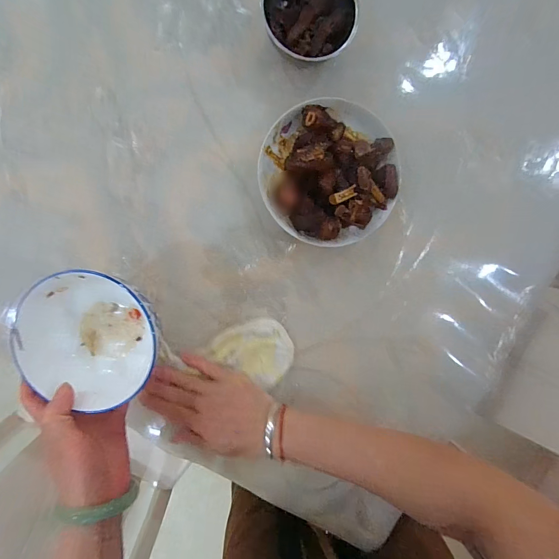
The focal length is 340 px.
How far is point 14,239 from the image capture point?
0.384 meters

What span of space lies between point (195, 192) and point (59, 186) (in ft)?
0.505

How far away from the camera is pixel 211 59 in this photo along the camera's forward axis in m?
0.391

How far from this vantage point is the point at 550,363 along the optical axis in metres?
0.504

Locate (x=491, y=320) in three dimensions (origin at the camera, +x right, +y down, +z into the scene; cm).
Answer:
(29.0, 5.6, 45.8)

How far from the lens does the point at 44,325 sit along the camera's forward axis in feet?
1.029

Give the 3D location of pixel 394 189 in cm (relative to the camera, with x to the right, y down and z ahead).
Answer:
(13.5, -10.5, 39.2)

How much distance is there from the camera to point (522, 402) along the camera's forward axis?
0.526 metres

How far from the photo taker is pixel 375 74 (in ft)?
1.390

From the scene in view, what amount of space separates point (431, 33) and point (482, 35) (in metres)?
0.068

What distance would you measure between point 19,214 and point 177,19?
0.286m

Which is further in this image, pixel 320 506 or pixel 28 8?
pixel 320 506

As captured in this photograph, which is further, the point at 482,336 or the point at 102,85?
the point at 482,336

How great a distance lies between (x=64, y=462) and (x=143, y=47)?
0.428m

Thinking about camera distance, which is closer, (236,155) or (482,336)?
(236,155)

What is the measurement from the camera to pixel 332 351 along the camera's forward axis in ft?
1.421

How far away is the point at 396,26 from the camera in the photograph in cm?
42.6

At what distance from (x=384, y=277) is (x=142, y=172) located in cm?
32.4

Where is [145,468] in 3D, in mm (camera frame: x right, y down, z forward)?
(-297, 417, 742)

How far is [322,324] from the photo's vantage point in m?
0.431

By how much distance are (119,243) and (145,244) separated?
0.093 feet
